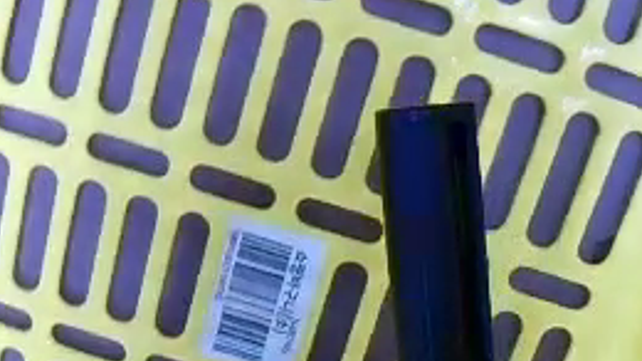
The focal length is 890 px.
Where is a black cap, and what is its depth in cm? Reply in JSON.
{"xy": [430, 181], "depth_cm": 12.7}
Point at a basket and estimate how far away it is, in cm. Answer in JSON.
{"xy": [23, 3], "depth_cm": 20.1}
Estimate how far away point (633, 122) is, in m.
0.207
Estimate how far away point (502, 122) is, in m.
0.207
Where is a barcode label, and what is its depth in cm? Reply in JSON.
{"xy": [265, 295], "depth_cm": 22.4}
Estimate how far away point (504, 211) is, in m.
0.217
